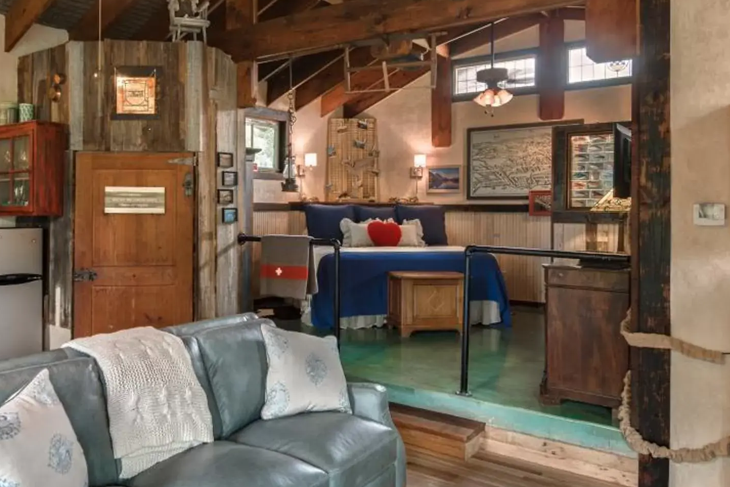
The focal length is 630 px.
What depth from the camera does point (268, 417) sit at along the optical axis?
3.18 metres

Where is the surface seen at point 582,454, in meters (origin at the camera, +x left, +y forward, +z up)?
(-1.21, 4.05, -1.22)

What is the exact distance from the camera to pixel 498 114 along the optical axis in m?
9.08

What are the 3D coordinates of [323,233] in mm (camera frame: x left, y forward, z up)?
(642, 8510, 153)

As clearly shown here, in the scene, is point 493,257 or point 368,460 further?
point 493,257

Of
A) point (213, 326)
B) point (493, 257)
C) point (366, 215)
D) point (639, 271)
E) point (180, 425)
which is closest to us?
point (180, 425)

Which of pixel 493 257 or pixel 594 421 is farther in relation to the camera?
pixel 493 257

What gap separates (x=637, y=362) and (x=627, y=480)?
0.66m

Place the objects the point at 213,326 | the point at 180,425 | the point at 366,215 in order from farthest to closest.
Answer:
the point at 366,215 → the point at 213,326 → the point at 180,425

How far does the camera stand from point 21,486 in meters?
1.84

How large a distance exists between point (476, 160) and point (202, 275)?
5171mm

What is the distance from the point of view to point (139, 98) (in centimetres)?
502

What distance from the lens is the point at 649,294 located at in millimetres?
3900

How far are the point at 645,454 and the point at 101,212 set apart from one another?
161 inches

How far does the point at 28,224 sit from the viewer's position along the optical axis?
525 cm

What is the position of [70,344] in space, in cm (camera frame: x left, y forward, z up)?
(129, 257, -44)

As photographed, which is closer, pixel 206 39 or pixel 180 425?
pixel 180 425

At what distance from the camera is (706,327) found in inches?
148

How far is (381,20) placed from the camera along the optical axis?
15.9 ft

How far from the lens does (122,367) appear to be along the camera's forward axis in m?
2.53

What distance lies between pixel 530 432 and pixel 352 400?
1330 millimetres

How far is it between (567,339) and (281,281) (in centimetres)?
306

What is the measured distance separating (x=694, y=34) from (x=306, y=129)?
262 inches
